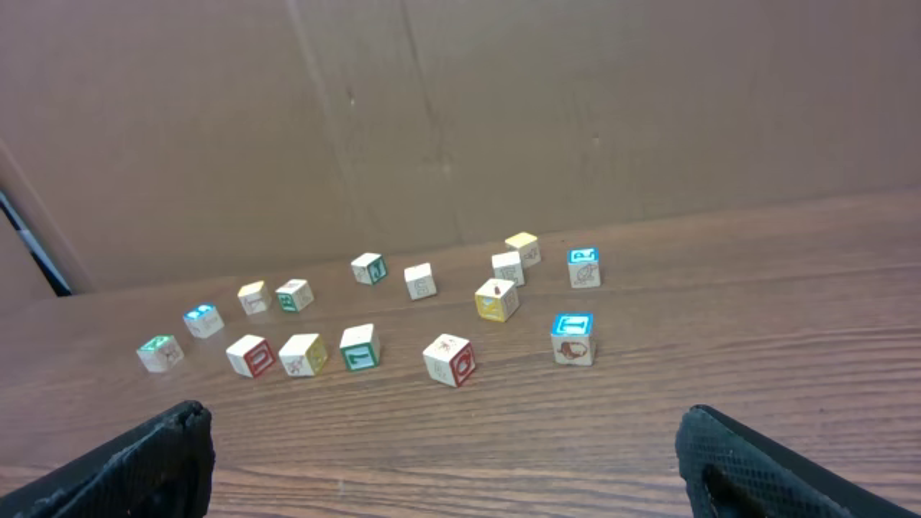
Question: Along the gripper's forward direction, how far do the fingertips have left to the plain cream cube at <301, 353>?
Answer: 11.5 inches

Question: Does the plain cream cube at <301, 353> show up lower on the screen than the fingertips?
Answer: no

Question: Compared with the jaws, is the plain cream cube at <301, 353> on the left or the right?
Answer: left

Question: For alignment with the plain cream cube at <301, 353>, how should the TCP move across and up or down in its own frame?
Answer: 5.9 inches left, 7.7 inches down

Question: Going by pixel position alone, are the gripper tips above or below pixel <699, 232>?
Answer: below

